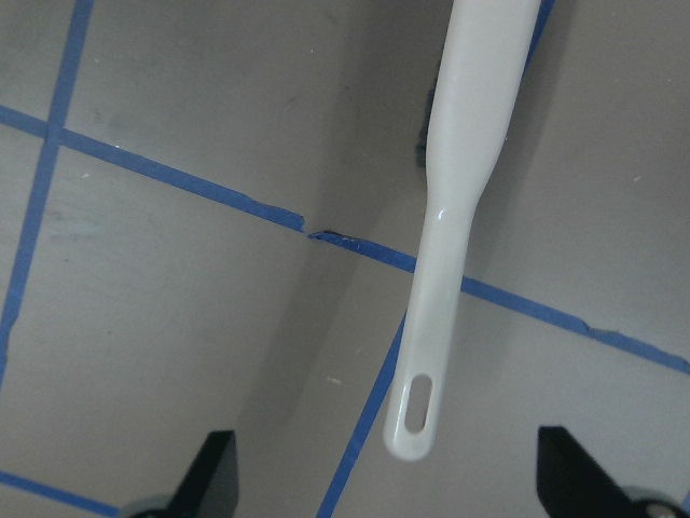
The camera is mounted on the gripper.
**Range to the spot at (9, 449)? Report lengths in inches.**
Maybe 13.3 inches.

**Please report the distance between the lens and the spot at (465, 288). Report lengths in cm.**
31.0 centimeters from the camera.

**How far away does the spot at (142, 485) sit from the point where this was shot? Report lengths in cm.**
It's 34.5 centimeters away.

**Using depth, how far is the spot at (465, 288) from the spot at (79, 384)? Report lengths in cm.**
Estimated: 25.7 centimeters.

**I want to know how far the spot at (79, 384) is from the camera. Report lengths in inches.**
The depth is 12.9 inches.

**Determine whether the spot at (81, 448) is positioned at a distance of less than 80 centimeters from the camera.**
yes

